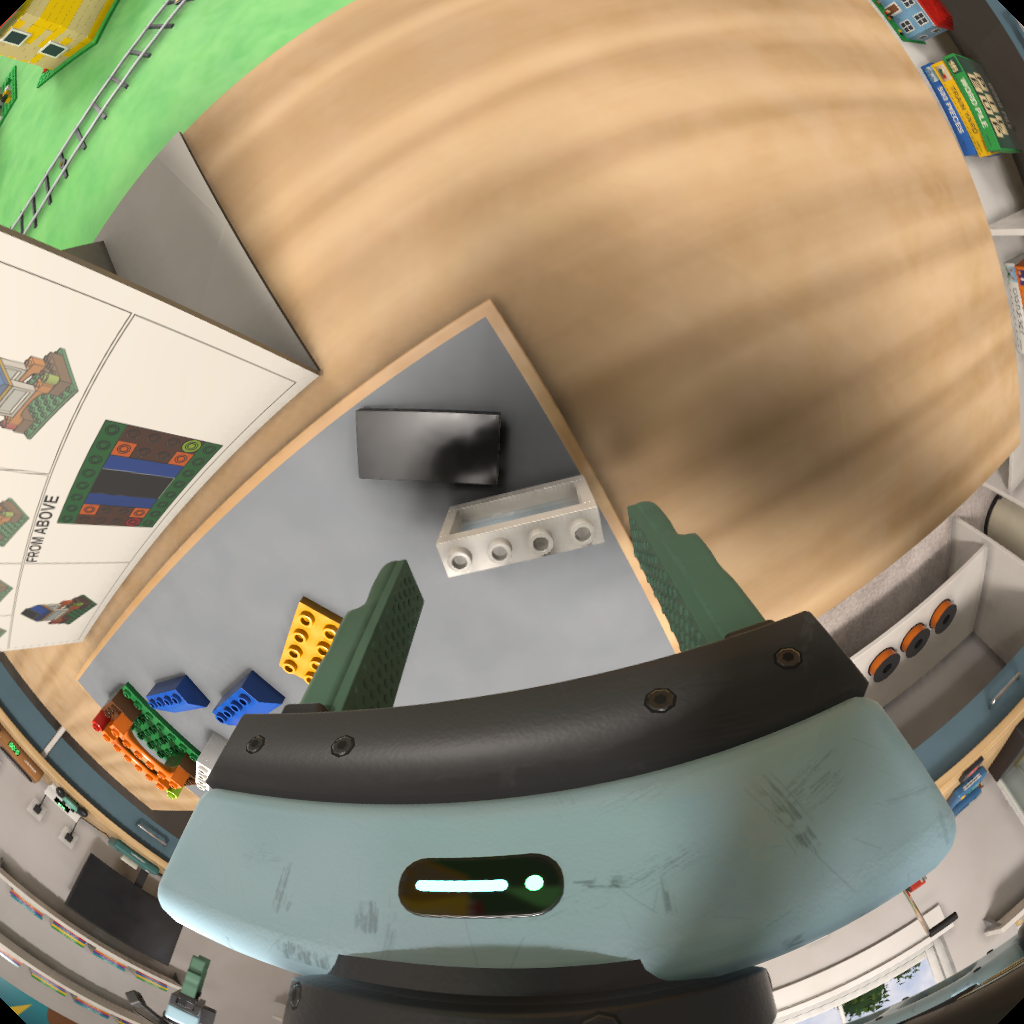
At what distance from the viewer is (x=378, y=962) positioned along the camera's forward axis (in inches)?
0.92

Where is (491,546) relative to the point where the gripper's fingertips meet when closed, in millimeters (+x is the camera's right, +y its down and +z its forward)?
(-11, -3, 6)

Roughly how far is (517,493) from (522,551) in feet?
0.117

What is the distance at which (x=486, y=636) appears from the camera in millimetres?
228

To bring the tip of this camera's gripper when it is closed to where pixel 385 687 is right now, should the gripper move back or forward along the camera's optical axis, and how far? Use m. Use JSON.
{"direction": "back", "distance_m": 0.043}

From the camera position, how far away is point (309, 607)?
0.709 ft

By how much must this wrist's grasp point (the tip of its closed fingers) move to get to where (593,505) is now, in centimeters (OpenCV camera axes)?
(2.8, -1.9, 0.5)

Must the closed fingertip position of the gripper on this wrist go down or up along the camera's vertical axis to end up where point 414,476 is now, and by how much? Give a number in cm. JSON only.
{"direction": "up", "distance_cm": 3.2}

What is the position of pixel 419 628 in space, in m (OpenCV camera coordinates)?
(-0.051, 0.065, 0.227)

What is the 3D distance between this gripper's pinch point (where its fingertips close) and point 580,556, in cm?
6.4

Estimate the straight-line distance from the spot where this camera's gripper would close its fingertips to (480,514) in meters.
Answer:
0.047

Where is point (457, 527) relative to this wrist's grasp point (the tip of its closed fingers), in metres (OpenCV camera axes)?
(-0.027, -0.009, 0.032)

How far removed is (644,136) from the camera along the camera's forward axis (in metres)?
0.134

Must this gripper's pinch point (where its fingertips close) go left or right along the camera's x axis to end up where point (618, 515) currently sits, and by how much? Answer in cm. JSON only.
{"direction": "right", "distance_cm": 5.0}

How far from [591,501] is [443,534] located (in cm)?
6.0

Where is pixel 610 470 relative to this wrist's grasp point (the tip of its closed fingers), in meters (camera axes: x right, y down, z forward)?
(0.044, -0.036, 0.048)

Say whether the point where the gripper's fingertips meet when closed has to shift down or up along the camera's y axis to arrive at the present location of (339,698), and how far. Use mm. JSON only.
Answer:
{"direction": "down", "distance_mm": 28}

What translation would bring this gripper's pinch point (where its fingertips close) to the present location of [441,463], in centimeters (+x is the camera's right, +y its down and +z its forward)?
(-3.4, -3.7, 3.1)

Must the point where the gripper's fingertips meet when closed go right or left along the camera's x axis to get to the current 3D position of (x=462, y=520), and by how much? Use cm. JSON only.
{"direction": "left", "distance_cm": 2.6}
